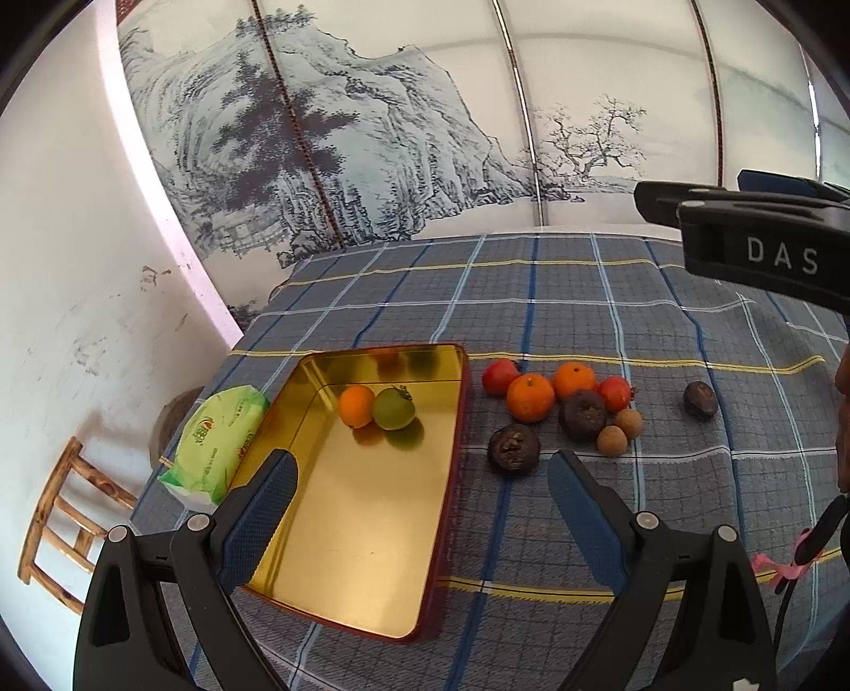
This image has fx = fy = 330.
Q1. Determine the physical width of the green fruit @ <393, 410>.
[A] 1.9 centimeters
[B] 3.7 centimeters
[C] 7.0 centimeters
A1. B

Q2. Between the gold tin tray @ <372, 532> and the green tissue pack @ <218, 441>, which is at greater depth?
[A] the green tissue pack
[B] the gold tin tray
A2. A

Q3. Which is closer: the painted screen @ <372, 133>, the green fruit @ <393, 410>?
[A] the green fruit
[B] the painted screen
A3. A

